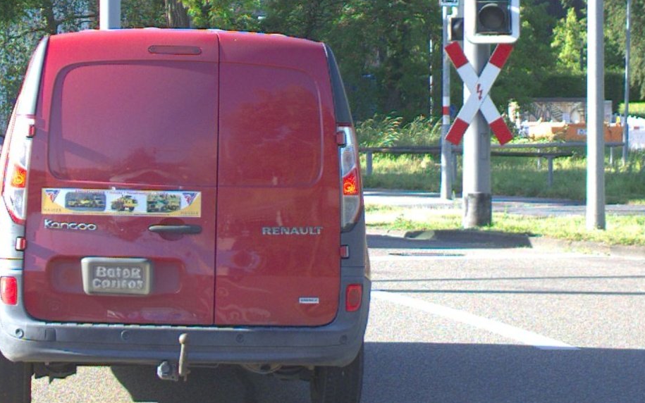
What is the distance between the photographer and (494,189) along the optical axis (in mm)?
41765

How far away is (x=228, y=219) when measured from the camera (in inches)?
404

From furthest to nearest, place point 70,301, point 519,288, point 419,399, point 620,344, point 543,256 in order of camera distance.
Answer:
point 543,256, point 519,288, point 620,344, point 419,399, point 70,301

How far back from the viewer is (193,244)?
405 inches

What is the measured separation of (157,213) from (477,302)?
8.16m

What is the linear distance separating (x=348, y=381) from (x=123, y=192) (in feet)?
4.22

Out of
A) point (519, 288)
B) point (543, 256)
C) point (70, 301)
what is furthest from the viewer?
point (543, 256)

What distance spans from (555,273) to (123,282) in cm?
1181

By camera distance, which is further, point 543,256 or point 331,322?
point 543,256

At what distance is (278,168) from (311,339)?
0.74 metres

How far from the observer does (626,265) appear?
22799 millimetres

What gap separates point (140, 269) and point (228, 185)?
1.69 ft

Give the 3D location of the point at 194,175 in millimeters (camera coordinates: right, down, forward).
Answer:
(-544, -107, 10247)

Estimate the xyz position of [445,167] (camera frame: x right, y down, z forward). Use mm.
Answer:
(2203, -607, 43536)

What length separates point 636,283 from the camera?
68.2ft

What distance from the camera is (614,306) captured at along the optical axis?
18.2 m

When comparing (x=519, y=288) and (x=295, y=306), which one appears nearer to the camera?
(x=295, y=306)

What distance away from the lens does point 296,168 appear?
33.9 ft

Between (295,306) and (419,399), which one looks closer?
(295,306)

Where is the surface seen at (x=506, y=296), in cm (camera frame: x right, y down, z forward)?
(143, 73, 1898)

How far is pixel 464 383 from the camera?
12867mm

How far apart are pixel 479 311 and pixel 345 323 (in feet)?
23.5

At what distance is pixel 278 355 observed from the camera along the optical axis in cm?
1024
